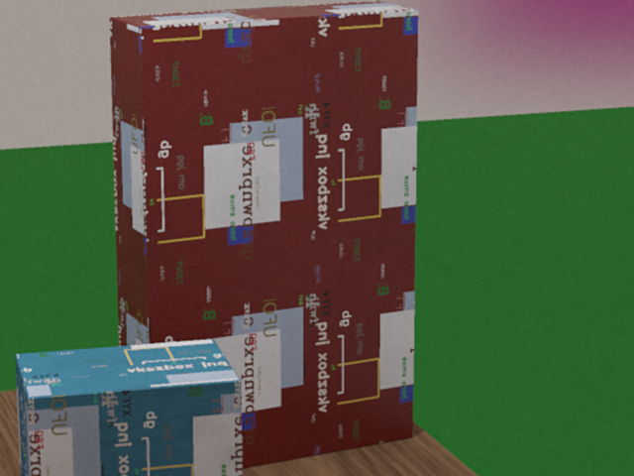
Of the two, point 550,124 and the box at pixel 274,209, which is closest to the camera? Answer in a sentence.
For point 550,124 versus the box at pixel 274,209, closer to the camera is the box at pixel 274,209.
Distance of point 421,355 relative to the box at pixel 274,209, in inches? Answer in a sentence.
In the real scene, the box at pixel 274,209 and point 421,355 are separated by 96.1 inches, point to point.
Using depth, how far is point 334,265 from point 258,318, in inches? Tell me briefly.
Point 334,265 and point 258,318 are 2.4 inches apart.
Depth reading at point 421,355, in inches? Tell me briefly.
Point 421,355 appears at a camera distance of 138.5 inches.
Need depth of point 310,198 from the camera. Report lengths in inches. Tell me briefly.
The z-distance from the camera to point 310,198 is 43.7 inches.
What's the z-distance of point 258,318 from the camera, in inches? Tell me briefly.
The distance between the lens and point 258,318 is 43.7 inches.
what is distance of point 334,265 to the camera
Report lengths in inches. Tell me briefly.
From the lens, point 334,265 is about 44.4 inches away.
